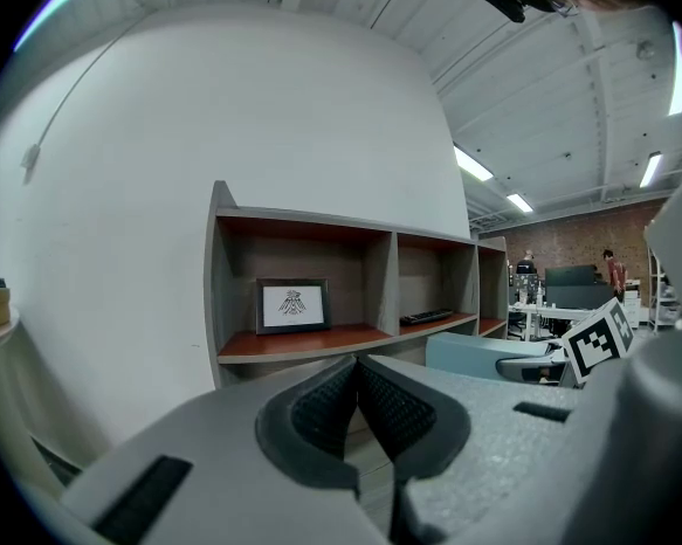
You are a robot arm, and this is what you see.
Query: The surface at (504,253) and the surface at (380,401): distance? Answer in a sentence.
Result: It's about 745 millimetres.
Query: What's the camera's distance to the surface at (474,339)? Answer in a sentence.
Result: Its depth is about 277 millimetres.
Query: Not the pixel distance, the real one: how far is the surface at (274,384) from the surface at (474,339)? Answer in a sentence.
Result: It comes to 361 millimetres.
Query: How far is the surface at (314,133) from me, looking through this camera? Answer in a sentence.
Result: It's 418 millimetres away.
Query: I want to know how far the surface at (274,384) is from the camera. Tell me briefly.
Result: Approximately 72 millimetres.
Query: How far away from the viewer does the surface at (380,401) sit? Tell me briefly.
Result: Looks like 82 millimetres.
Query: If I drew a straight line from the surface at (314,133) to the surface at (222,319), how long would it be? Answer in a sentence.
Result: It comes to 505 millimetres.
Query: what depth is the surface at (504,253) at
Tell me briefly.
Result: Somewhere near 510 millimetres.
